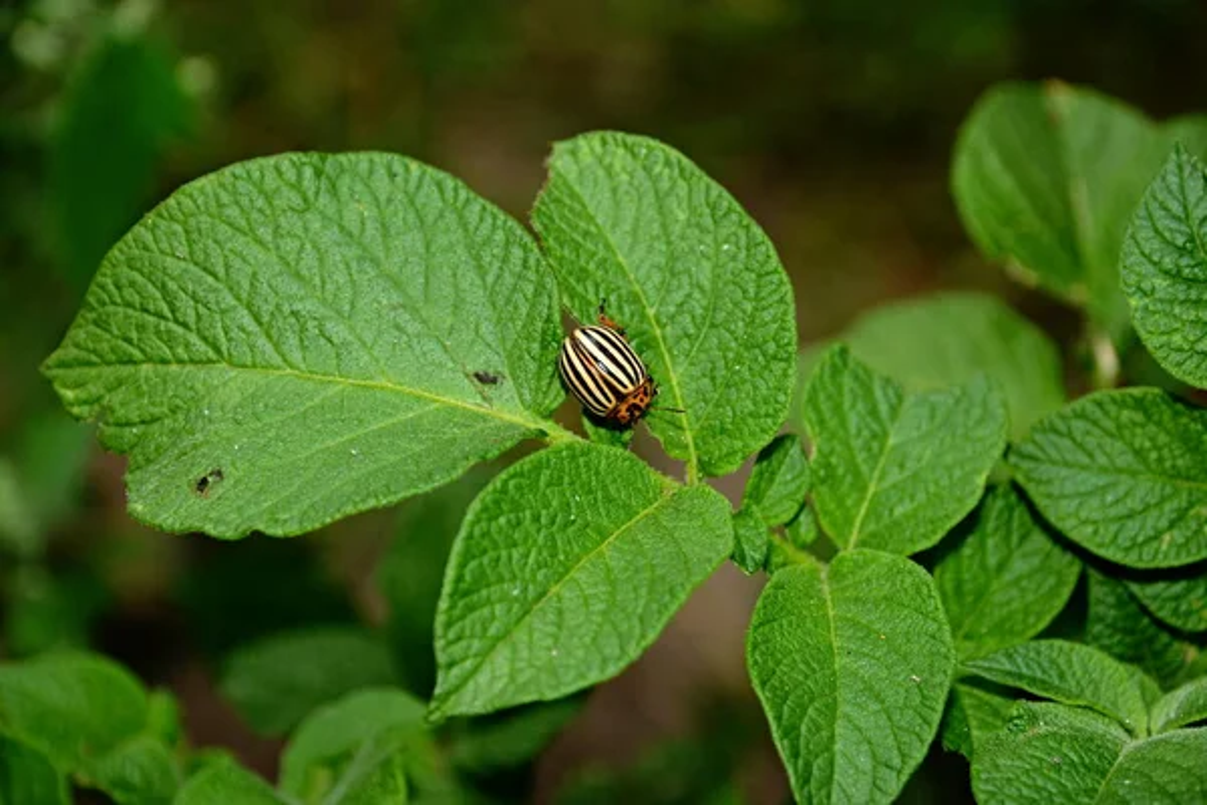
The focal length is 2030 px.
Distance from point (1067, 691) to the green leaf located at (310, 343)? Roughly 7.3cm.
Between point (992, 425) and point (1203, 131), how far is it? Roughly 6.4cm.
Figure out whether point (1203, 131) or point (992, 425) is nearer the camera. Point (992, 425).
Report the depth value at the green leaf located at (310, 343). Roughly 18.1cm.
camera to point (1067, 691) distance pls Roughly 17.6cm.
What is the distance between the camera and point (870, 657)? Roughly 17.2cm.
